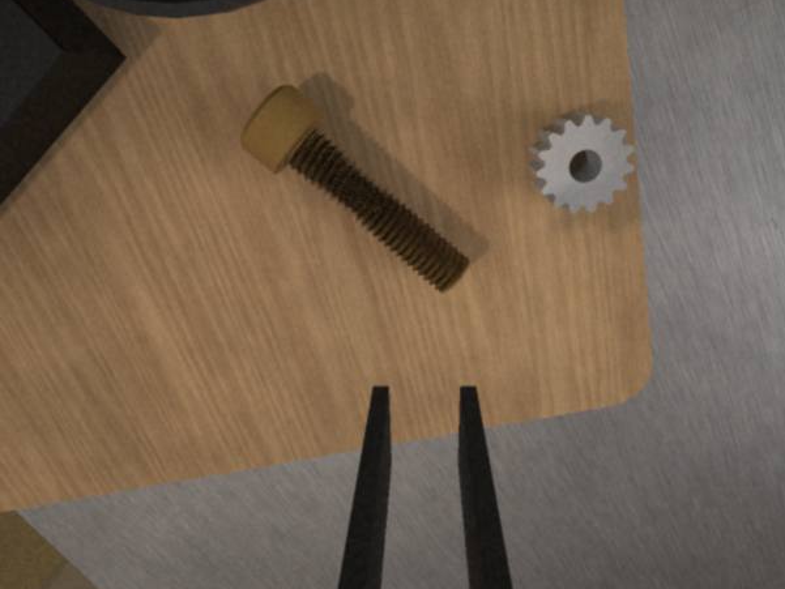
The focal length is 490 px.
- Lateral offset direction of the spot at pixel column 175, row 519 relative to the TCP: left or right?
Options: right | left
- left
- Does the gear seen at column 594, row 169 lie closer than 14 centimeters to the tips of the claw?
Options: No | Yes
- Yes
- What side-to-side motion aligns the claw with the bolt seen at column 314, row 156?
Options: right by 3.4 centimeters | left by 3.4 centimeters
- left by 3.4 centimeters
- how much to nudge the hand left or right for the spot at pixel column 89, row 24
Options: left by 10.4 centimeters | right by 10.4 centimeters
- left by 10.4 centimeters
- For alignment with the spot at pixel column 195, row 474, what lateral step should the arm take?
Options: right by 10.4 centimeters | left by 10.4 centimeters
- left by 10.4 centimeters
